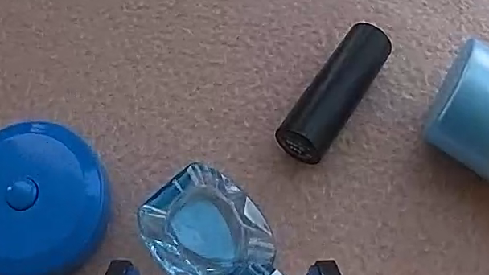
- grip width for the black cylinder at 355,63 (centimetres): 1.6
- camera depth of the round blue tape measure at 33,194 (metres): 0.138
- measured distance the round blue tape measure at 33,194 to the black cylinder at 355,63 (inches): 4.3
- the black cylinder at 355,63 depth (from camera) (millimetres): 157
